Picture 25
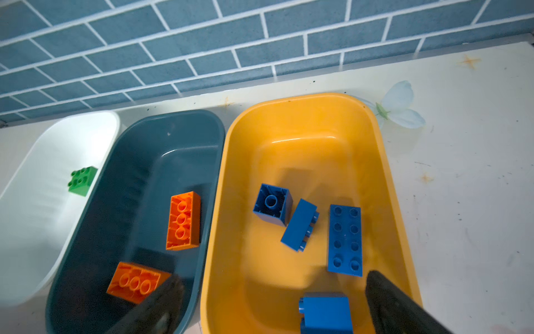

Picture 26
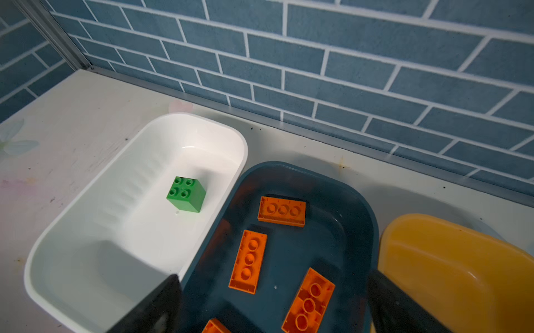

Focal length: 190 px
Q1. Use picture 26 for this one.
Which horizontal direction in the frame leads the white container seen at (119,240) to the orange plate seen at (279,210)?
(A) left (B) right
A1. (B) right

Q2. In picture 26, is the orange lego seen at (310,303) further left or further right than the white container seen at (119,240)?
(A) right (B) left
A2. (A) right

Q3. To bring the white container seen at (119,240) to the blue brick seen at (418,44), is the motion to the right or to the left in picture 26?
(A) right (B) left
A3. (A) right

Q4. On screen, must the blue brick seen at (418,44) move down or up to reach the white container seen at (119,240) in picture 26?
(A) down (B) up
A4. (A) down

